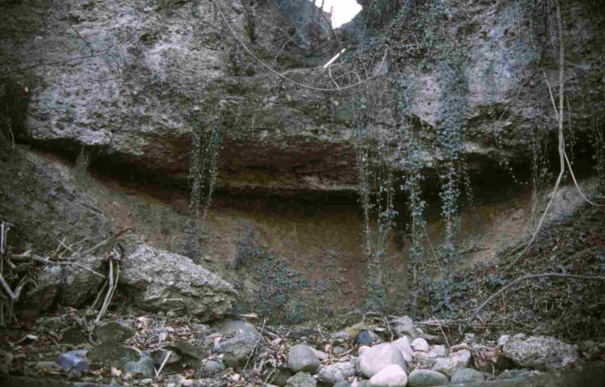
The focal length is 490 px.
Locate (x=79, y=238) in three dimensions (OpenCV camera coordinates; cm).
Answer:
(-212, 43, 464)

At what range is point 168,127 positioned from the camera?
5629 millimetres

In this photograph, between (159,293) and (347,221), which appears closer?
(159,293)

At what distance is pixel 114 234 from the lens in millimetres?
4582

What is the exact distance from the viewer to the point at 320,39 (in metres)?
7.38

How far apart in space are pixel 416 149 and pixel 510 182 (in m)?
1.35

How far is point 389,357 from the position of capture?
369 cm

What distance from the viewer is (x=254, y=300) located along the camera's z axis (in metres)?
5.74

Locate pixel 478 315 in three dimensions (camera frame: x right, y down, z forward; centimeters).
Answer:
(172, 119, 476)

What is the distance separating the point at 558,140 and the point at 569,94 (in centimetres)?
54

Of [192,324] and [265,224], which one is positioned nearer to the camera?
[192,324]

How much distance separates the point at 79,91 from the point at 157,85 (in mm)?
843

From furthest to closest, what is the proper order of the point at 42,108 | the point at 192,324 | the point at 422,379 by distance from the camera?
the point at 42,108 > the point at 192,324 > the point at 422,379

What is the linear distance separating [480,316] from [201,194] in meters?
3.58

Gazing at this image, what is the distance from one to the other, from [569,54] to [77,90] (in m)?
5.55

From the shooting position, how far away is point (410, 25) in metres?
6.37

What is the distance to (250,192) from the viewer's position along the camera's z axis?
643 centimetres

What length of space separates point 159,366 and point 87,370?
57 cm

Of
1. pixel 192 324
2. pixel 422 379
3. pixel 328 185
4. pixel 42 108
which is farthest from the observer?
pixel 328 185

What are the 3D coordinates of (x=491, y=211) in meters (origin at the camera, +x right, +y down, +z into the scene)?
(2.38, 0.23, 6.14)

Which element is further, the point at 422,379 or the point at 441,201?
the point at 441,201

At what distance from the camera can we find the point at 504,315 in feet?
15.1

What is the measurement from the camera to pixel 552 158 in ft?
19.1
